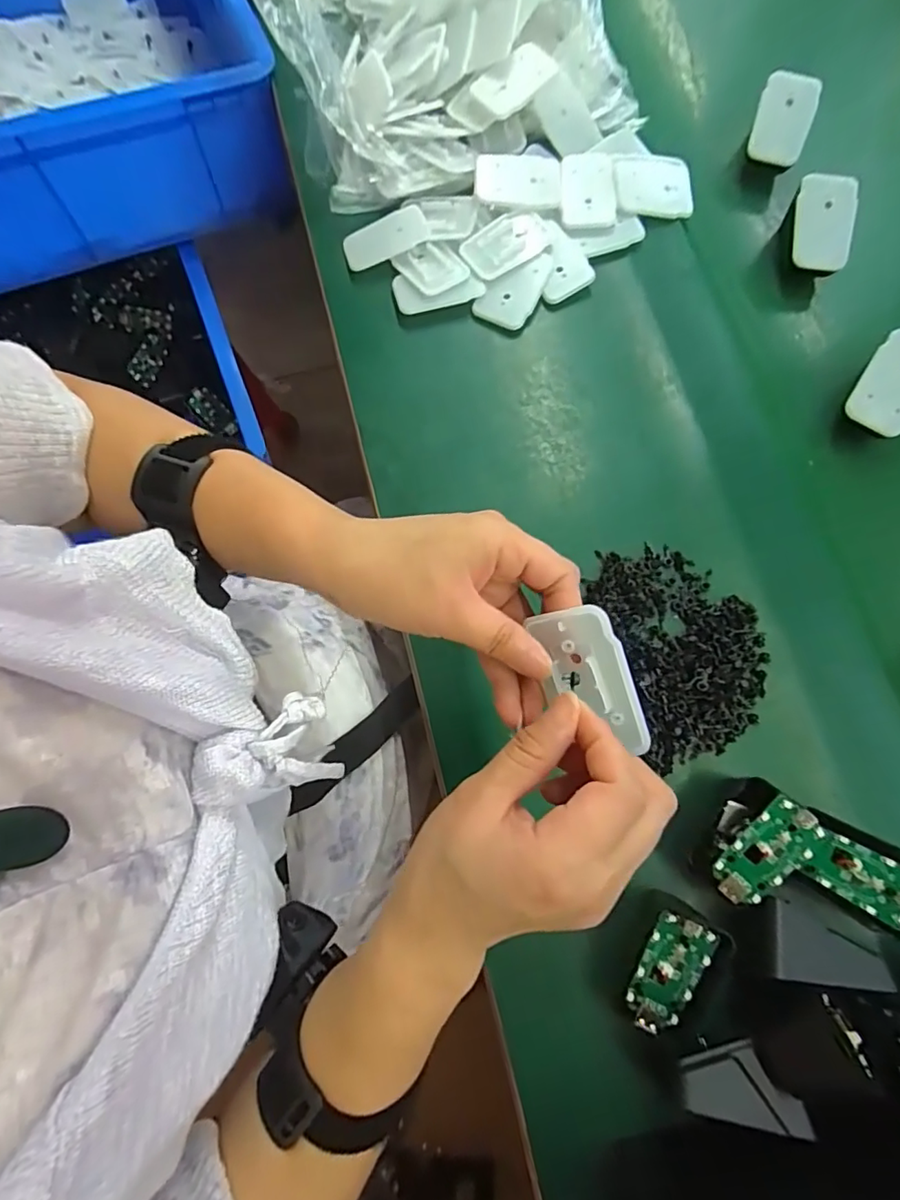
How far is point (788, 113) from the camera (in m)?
0.43
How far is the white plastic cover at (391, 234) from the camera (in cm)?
44.0
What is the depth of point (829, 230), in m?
0.40
